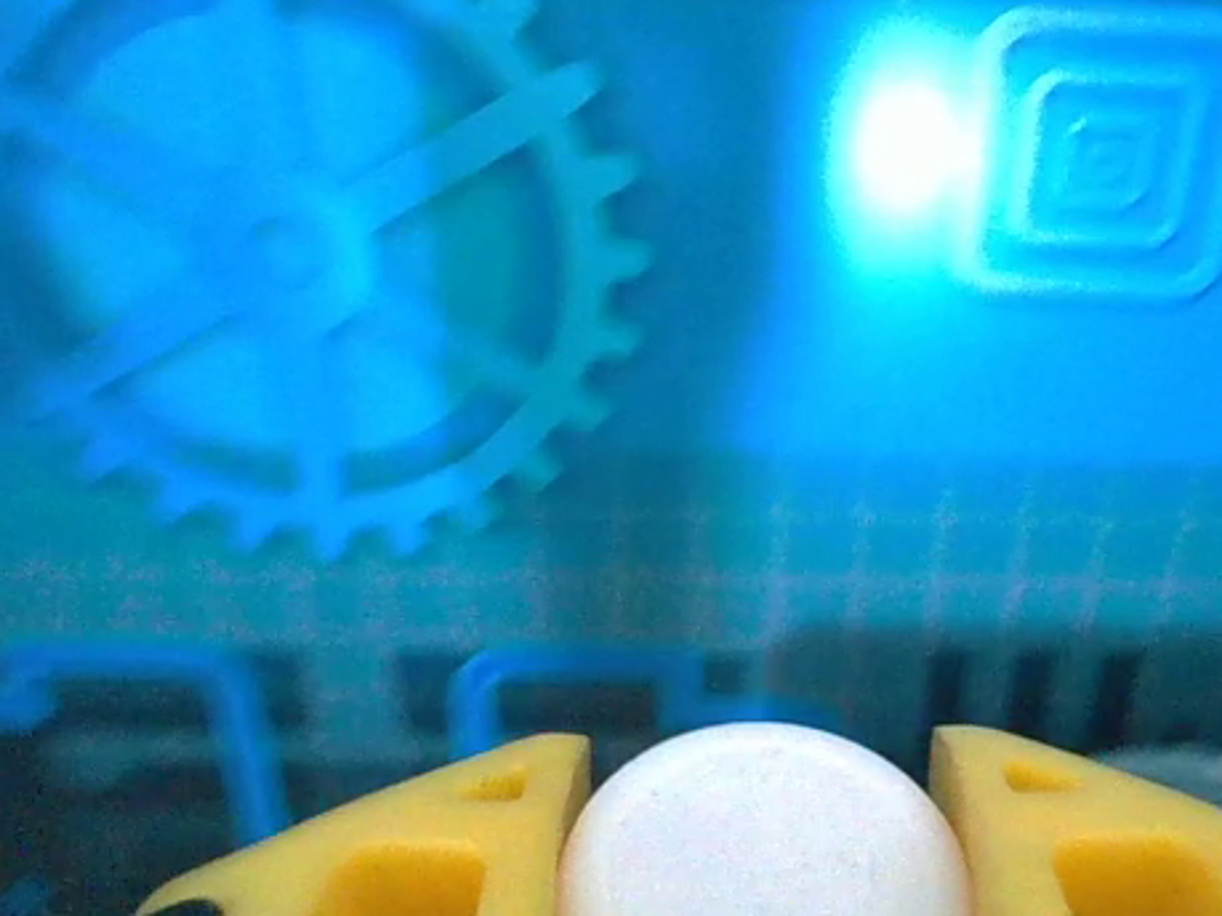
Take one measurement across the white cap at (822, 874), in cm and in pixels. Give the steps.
Actual size ≈ 3.2 cm
Edge pixels: (560, 874), (967, 874)
Size in pixels = 967 - 560 = 407 px
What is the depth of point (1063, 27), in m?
0.39
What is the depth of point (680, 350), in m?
0.44
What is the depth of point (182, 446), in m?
0.46
